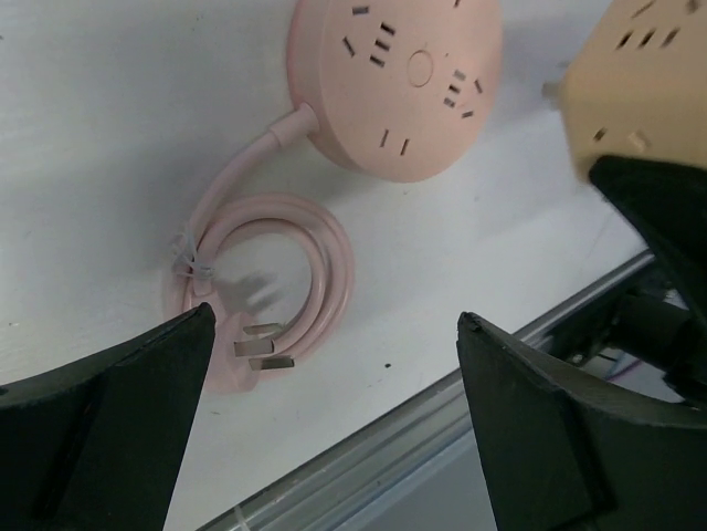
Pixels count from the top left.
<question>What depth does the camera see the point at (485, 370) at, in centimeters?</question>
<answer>It's about 11.9 cm away.</answer>
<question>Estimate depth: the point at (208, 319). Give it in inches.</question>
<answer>That's 5.7 in.</answer>
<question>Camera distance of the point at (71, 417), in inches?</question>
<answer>About 2.9 in from the camera.</answer>
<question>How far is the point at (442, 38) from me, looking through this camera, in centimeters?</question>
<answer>Close to 18.6 cm.</answer>
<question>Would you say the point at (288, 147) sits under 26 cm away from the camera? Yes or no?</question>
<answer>Yes</answer>
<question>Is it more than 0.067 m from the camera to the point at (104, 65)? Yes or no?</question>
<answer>Yes</answer>
